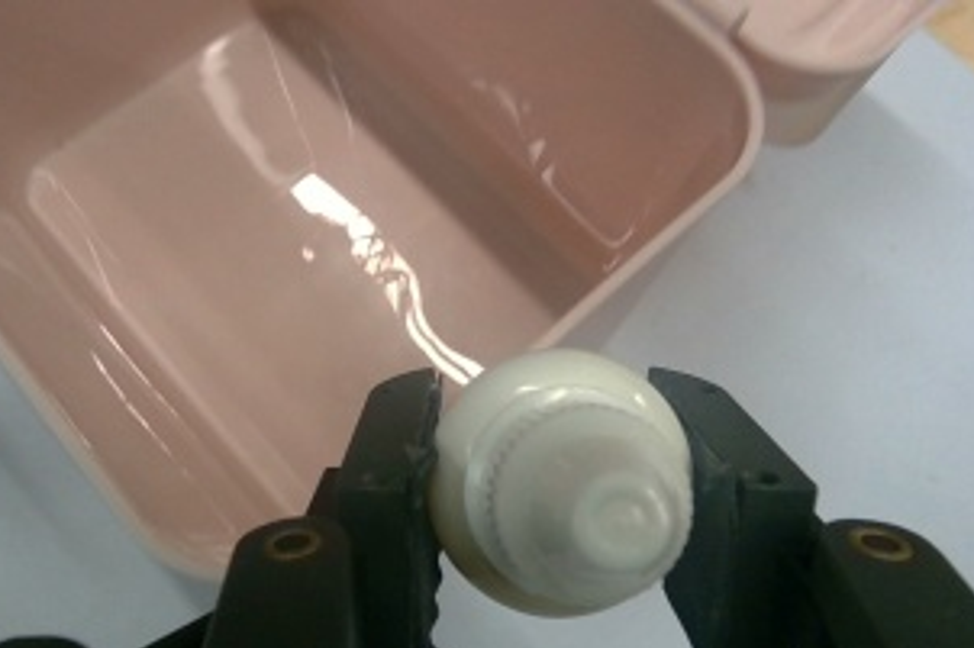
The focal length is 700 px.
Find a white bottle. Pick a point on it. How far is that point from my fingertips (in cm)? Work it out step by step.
Where the fingertips would meet: pixel (537, 427), depth: about 11.2 cm
White bottle: pixel (562, 478), depth: about 7.4 cm
Ahead = object depth - fingertip depth = 7.4 - 11.2 = -3.8 cm
Right of the fingertips: about 0.0 cm
Down from the fingertips: about 0.3 cm
Straight-line distance = sqrt(ahead^2 + right^2 + down^2) = sqrt((-3.8)^2 + 0.0^2 + 0.3^2) = 3.8 cm
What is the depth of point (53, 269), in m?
0.268
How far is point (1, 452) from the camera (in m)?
0.250
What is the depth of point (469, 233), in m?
0.279
